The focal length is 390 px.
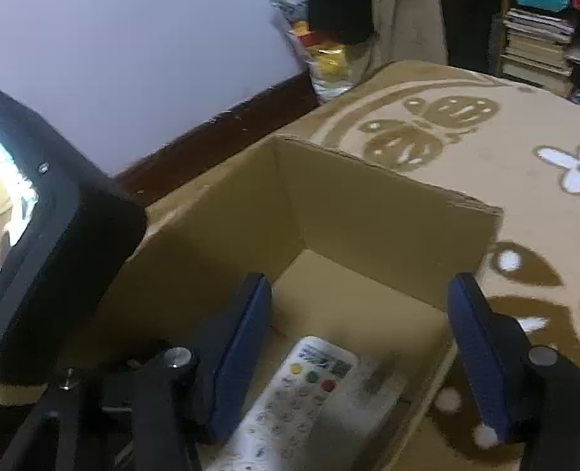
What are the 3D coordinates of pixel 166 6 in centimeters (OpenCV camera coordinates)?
(-35.5, -58.1, 86.8)

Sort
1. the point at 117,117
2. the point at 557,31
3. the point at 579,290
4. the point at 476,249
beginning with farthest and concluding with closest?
the point at 117,117, the point at 557,31, the point at 579,290, the point at 476,249

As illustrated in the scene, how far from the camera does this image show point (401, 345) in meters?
0.234

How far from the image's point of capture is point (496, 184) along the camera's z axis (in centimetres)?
30.5

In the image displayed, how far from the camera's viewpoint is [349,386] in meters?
0.210

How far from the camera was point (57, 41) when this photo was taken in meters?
0.755

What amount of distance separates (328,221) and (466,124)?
244 mm

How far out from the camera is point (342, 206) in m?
0.232

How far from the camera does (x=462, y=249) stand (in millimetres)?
187

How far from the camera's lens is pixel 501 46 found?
85.8 cm

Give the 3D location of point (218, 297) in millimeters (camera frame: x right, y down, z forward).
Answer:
(-47, 40, 246)

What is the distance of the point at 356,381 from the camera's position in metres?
0.213

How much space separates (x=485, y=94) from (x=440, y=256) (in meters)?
0.333

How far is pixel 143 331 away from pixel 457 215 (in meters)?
0.180

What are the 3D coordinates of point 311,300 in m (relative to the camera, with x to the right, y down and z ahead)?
(0.014, 0.045, 0.270)

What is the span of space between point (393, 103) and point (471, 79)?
0.437 ft

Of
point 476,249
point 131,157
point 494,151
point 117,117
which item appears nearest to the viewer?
point 476,249

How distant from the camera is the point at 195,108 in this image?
111.0 cm

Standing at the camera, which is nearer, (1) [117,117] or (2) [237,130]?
(1) [117,117]

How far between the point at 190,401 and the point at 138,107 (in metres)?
1.084

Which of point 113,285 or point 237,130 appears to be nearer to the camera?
point 113,285

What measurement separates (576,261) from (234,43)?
3.536 feet

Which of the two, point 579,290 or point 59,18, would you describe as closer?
point 579,290
